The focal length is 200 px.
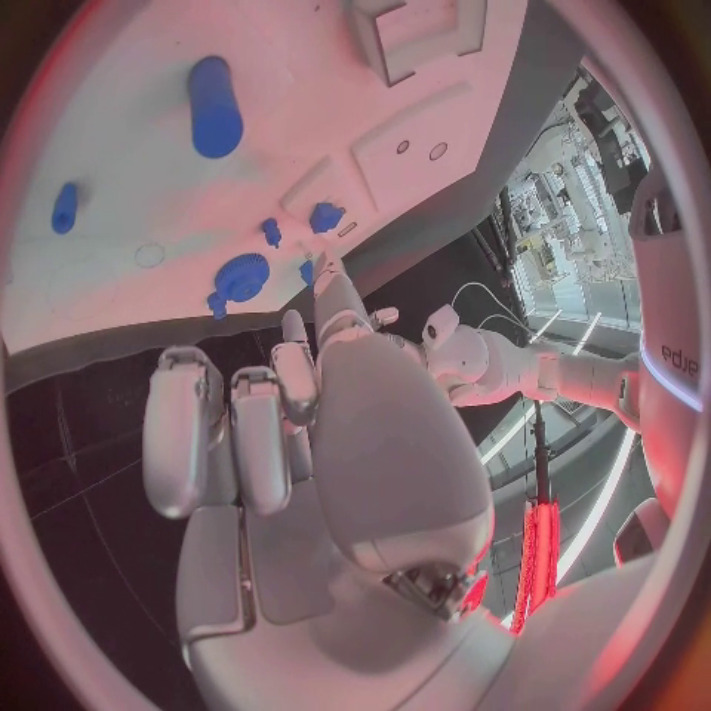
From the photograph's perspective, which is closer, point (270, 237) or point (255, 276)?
point (270, 237)

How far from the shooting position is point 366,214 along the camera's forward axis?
0.216m

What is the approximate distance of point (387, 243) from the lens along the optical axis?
348mm

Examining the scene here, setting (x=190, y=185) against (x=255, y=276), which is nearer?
(x=190, y=185)

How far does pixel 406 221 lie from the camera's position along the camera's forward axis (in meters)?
0.295

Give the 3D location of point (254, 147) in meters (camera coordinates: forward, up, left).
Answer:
(0.087, 0.100, 0.057)

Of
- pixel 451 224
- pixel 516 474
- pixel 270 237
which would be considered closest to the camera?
pixel 270 237

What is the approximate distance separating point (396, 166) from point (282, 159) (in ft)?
0.354

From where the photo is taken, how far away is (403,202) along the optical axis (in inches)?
8.92

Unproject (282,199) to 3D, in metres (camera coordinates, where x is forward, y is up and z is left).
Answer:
(0.140, 0.103, 0.055)

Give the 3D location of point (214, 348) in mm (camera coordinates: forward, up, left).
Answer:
(730, 22, 570)

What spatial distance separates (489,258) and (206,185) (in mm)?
802

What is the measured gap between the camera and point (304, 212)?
0.160m

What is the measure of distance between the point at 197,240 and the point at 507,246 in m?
0.809

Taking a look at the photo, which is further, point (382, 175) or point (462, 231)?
point (462, 231)

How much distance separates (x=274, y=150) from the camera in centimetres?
9.7

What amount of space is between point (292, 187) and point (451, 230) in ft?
1.518

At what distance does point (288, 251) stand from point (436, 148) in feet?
0.603

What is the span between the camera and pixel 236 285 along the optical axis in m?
0.182

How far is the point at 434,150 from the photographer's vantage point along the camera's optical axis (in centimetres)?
14.5

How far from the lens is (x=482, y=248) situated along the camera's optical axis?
587mm

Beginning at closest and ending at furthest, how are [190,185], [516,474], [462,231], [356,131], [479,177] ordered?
[190,185], [356,131], [479,177], [462,231], [516,474]

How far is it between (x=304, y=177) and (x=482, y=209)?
1.641ft
